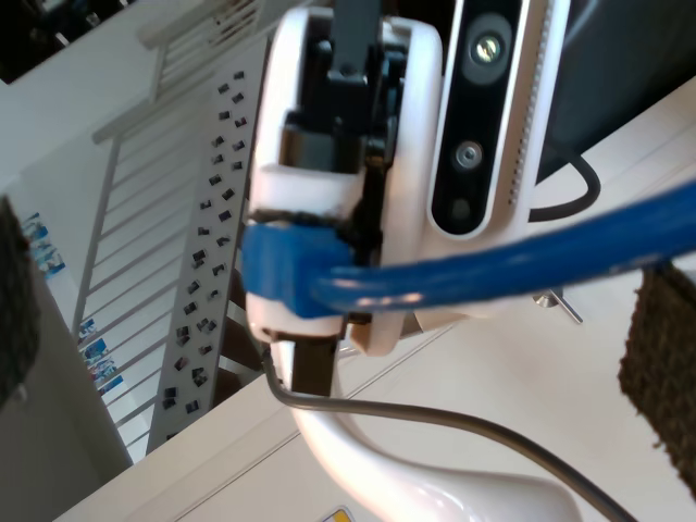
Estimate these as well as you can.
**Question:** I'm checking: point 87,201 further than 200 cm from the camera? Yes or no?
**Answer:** Yes

